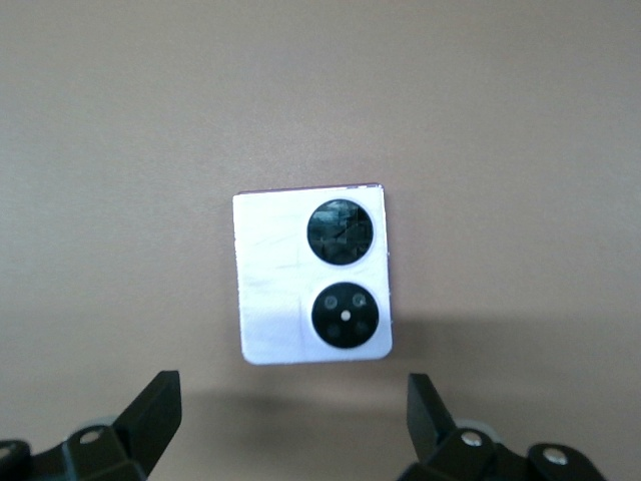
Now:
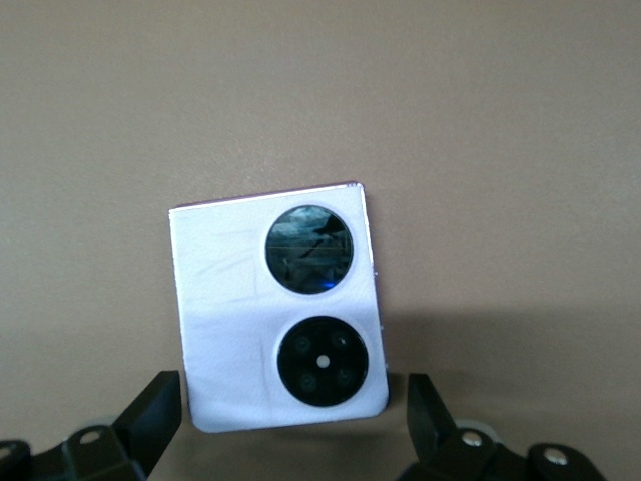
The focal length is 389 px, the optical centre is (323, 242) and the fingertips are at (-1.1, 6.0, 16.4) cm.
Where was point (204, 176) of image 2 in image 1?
[258, 170]
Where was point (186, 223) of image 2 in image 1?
[247, 206]
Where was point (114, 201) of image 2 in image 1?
[185, 185]
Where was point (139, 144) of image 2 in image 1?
[206, 141]
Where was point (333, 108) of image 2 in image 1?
[360, 120]
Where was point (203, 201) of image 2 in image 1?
[260, 190]
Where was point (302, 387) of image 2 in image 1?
[329, 333]
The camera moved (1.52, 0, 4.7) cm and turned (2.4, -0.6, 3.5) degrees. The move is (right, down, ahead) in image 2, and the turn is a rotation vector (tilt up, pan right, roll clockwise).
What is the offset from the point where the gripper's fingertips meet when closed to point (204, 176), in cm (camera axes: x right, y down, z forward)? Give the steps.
In image 1: (258, 170)
Lens distortion: small
Without the rotation = (258, 170) rotated by (-2.4, 0.6, -3.5) degrees = (259, 191)
Shift in x = 259 − 204 = 55 px
Pixels from centre = 259 − 323 = -64 px
Depth = (focal length × move right − pixels from centre × move ahead) / shift = (389 × 1.52 − (-64) × 4.7) / 55 = (591.28 − (-300.8)) / 55 = 892.08 / 55 = 16.2 cm
Right of the camera = (x − centre x) × depth / focal length = (204 − 323) × 16.2 / 389 = -5.0 cm
Down from the camera = (y − centre y) × depth / focal length = (176 − 242) × 16.2 / 389 = -2.7 cm
Offset = (right, down, depth) − fingertips = (-5.0, -2.7, 16.2) − (-1.1, 6.0, 16.4) = (-3.9, -8.7, -0.2) cm
Would closing now pinch that exact spot? no
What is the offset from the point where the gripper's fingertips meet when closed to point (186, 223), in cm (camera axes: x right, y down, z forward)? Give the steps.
In image 1: (247, 206)
Lens distortion: small
Without the rotation = (247, 206) rotated by (-2.4, 0.6, -3.5) degrees = (250, 227)
Shift in x = 250 − 186 = 64 px
Pixels from centre = 250 − 323 = -73 px
Depth = (focal length × move right − pixels from centre × move ahead) / shift = (389 × 1.52 − (-73) × 4.7) / 64 = (591.28 − (-343.1)) / 64 = 934.38 / 64 = 14.6 cm
Right of the camera = (x − centre x) × depth / focal length = (186 − 323) × 14.6 / 389 = -5.1 cm
Down from the camera = (y − centre y) × depth / focal length = (223 − 242) × 14.6 / 389 = -0.7 cm
Offset = (right, down, depth) − fingertips = (-5.1, -0.7, 14.6) − (-1.1, 6.0, 16.4) = (-4.0, -6.7, -1.8) cm
Would closing now pinch that exact spot? no
